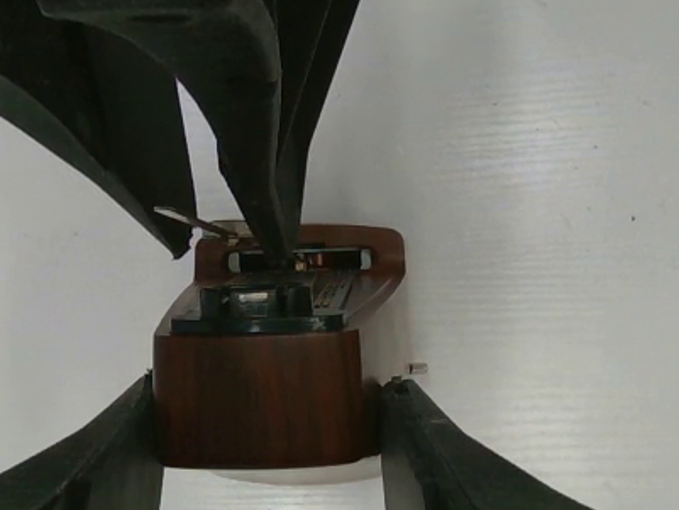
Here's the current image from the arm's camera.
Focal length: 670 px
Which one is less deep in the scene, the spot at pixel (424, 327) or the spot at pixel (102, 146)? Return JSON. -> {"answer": "spot at pixel (102, 146)"}
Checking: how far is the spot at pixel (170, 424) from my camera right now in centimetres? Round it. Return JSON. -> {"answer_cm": 12}
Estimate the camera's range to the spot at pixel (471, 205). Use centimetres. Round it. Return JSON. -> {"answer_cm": 32}
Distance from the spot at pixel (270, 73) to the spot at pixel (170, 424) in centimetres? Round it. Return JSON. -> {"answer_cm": 6}
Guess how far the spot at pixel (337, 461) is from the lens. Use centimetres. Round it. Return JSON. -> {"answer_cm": 11}
